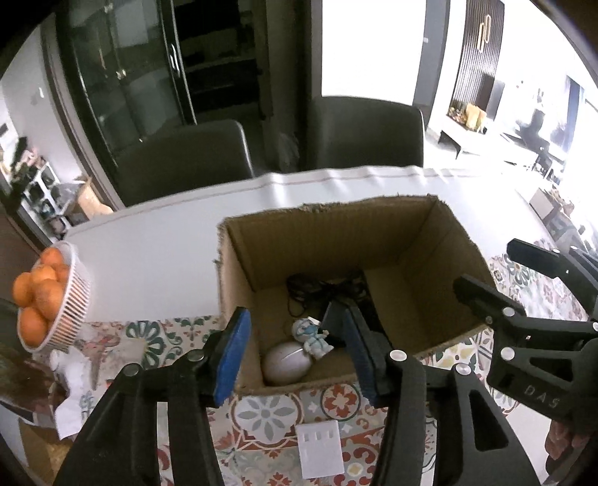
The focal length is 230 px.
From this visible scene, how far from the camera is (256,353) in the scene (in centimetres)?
23.5

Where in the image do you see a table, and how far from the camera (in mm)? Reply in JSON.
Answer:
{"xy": [150, 254], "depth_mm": 371}

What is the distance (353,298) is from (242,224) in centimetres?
17.8

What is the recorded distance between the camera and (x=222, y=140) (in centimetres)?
45.3

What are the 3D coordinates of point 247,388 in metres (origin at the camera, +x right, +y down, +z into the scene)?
(-0.032, 0.087, 0.129)

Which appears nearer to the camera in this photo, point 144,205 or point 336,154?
point 144,205

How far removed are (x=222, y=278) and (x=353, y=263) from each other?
0.612 feet

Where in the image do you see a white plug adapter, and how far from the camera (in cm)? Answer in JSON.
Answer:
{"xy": [321, 449], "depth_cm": 19.0}

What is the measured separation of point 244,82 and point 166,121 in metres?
1.70

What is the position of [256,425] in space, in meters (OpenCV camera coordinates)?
(-0.049, 0.208, 0.220)

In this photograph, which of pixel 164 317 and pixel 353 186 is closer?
pixel 164 317

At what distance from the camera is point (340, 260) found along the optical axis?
28.3cm

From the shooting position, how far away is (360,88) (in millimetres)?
1004

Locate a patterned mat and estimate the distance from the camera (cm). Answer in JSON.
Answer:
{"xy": [269, 415], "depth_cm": 22.8}

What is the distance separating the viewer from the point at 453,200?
0.44m

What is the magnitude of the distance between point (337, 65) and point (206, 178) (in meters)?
0.99

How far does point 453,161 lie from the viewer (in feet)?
6.26

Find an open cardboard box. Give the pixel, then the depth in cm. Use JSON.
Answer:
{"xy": [373, 243], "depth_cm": 26.6}

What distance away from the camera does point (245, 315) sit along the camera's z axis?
11.0 cm

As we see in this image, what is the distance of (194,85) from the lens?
201.9 centimetres

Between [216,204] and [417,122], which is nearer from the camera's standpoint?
[216,204]
